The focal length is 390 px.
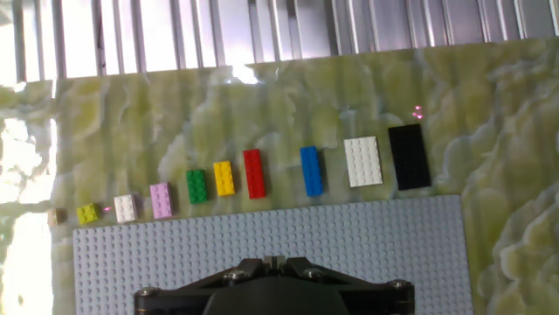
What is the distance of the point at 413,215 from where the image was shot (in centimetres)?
39.6

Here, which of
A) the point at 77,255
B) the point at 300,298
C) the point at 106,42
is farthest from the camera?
the point at 106,42

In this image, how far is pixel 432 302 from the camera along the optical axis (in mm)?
389

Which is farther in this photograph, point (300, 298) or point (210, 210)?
point (210, 210)

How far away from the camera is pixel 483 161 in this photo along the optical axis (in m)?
0.41

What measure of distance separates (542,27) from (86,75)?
0.48 meters

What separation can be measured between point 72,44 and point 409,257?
0.40 metres

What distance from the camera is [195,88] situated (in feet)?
1.32

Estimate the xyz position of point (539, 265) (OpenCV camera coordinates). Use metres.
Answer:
(0.258, 0.112, 0.396)

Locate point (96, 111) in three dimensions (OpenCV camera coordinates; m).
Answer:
(-0.186, -0.042, 0.398)

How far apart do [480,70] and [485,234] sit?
6.64 inches

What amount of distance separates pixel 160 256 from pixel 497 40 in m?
0.41

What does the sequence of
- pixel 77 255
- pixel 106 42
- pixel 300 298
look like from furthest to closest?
pixel 106 42
pixel 77 255
pixel 300 298

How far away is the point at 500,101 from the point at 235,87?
0.900 feet

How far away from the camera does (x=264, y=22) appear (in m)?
0.41

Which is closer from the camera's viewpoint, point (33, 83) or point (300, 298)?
point (300, 298)

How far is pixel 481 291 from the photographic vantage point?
392 millimetres

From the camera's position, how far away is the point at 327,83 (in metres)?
0.41

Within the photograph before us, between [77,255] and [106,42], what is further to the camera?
[106,42]

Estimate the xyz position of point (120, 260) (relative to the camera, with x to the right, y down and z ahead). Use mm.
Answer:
(-155, 103, 383)

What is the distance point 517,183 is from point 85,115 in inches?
17.41

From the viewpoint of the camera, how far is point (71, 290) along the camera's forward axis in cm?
38.0

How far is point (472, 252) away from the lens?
39.5 centimetres
